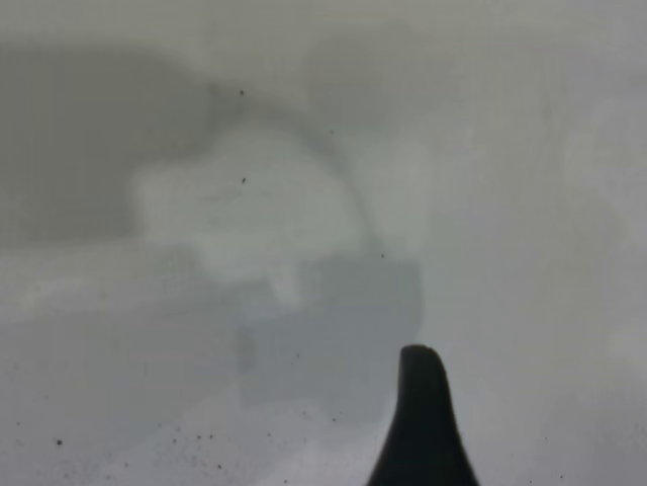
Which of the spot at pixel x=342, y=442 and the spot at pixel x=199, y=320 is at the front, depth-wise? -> The spot at pixel x=199, y=320 is nearer.
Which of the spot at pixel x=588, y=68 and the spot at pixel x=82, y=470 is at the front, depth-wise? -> The spot at pixel x=82, y=470 is nearer.
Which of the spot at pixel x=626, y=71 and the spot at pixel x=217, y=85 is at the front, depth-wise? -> The spot at pixel x=217, y=85 is nearer.
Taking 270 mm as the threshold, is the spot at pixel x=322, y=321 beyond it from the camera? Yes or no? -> No.
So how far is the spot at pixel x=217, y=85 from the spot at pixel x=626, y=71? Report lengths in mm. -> About 144 mm apart.
